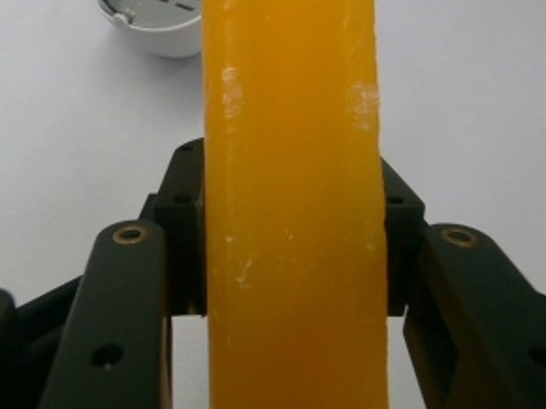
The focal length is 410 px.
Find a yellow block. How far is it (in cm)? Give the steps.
Location: (296, 236)
Endpoints: (205, 184), (380, 181)
Size in the image = √((380 - 205)² + (184 - 181)²) = 175 px
Real size ≈ 3.3 cm
Depth = focal length · real size / size in the image = 410 · 3.3 / 175 = 7.7 cm
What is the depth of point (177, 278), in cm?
8.4
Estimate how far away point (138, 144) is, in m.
0.24
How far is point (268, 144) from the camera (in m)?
0.08
